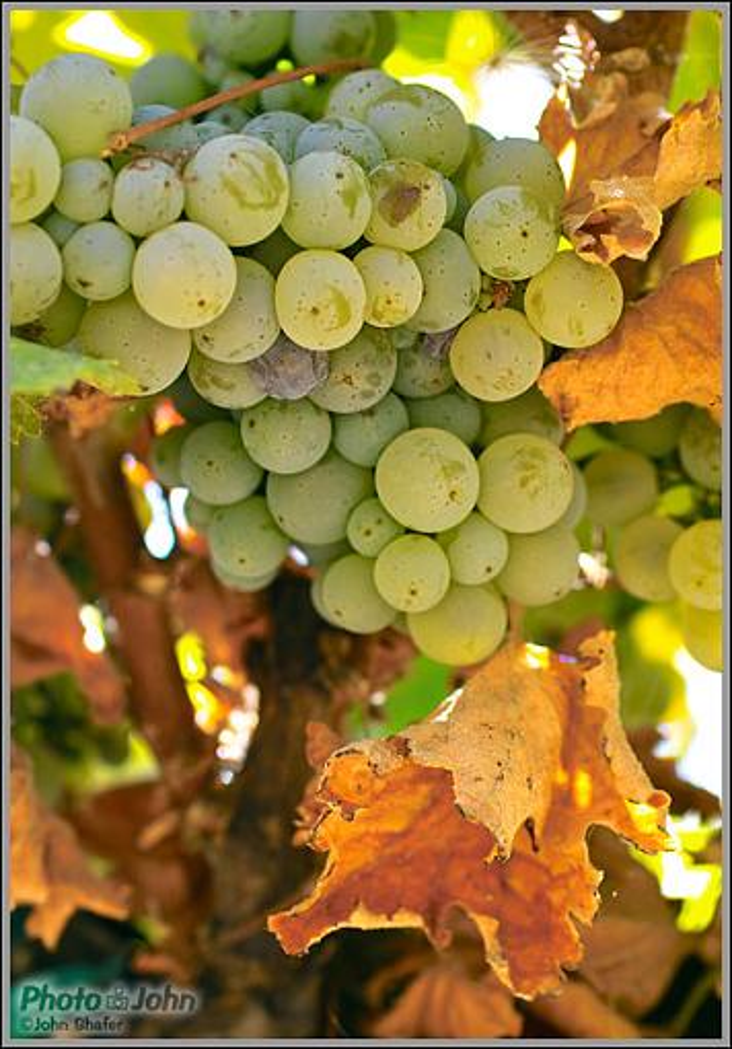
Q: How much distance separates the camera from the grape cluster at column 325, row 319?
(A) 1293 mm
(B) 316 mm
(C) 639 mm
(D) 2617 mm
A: B
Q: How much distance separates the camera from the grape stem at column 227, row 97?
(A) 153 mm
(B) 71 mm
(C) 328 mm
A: C
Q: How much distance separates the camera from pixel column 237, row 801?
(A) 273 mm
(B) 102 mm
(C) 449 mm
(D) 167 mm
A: C
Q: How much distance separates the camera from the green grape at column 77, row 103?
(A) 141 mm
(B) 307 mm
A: B
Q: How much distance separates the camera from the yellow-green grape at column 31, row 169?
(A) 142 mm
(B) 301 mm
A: B
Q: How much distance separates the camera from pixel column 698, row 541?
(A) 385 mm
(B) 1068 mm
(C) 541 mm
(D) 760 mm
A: A
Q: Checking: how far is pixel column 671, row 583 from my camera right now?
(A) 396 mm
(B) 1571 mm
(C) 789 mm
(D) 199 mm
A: A
